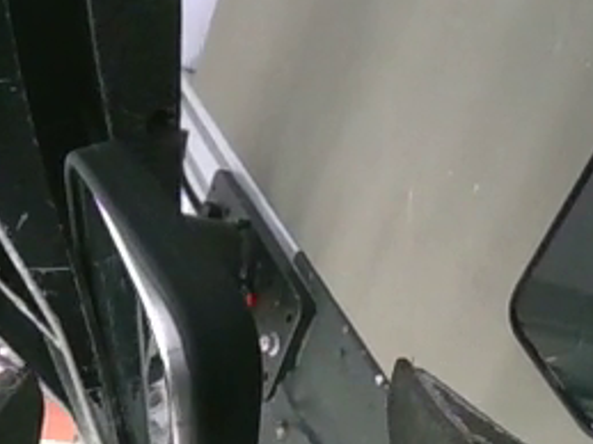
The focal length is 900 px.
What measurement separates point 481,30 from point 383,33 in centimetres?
9.1

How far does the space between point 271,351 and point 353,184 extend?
110 mm

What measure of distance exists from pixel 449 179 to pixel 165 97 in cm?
22.6

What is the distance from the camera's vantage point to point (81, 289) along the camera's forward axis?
19.5 centimetres

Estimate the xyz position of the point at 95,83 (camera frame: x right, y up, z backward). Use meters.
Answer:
(-0.045, 0.030, -0.197)

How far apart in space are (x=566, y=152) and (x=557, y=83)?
2.9cm

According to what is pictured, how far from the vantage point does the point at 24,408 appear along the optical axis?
0.12 meters

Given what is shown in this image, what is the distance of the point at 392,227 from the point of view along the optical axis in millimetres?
446

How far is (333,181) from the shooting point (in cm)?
51.5

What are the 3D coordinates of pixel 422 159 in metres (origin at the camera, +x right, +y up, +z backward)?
(0.059, 0.029, -0.433)

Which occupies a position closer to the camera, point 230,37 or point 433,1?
point 433,1

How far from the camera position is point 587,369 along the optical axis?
0.30m

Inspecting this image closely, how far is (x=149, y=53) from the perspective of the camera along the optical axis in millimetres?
199

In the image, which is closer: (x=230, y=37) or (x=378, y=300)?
(x=378, y=300)

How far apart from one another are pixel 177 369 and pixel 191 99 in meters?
0.67

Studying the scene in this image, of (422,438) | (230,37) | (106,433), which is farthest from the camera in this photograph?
(230,37)

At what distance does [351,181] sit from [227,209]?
15.6 cm

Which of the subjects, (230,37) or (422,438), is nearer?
(422,438)

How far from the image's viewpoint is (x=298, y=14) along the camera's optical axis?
1.968 feet

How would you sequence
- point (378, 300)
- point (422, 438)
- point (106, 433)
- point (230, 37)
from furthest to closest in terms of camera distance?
point (230, 37) > point (378, 300) > point (106, 433) > point (422, 438)

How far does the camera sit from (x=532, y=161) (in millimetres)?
359

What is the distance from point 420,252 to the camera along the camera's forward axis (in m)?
0.42

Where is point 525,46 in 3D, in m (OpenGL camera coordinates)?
(0.093, 0.071, -0.375)
